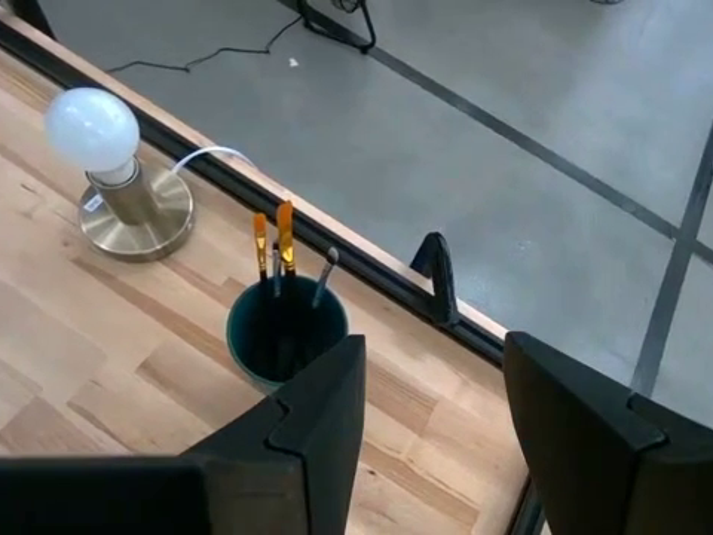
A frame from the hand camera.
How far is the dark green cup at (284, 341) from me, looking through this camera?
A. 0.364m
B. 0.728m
A
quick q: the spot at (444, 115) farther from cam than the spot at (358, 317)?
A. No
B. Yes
B
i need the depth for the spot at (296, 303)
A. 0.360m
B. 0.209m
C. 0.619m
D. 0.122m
A
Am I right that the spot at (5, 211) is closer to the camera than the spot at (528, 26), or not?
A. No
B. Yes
B
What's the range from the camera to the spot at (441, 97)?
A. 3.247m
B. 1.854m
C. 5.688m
B
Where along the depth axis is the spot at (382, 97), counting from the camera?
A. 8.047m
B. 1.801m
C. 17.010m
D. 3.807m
B
